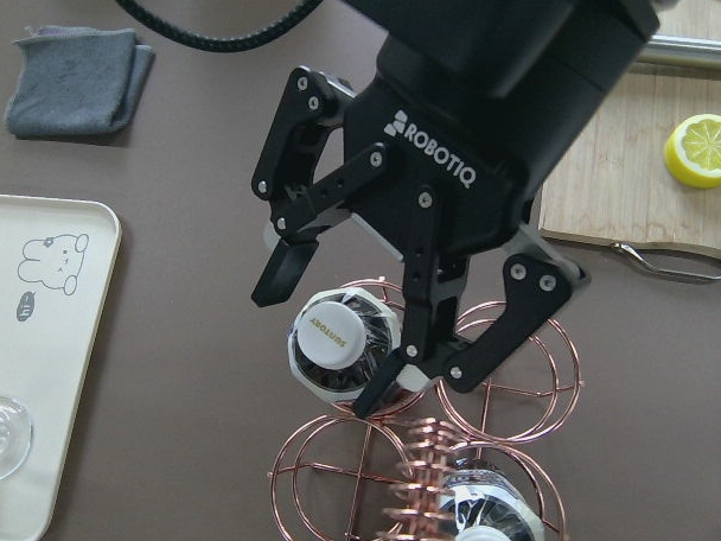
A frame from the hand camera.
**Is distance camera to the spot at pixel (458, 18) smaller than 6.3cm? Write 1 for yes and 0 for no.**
0

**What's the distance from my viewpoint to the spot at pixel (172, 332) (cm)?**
approximately 48.7cm

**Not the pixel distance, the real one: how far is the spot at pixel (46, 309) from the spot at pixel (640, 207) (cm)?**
approximately 53.2cm

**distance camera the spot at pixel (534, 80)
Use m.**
approximately 0.169m

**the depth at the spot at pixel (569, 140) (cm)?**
approximately 18.2cm

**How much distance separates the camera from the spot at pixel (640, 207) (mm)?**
approximately 468mm

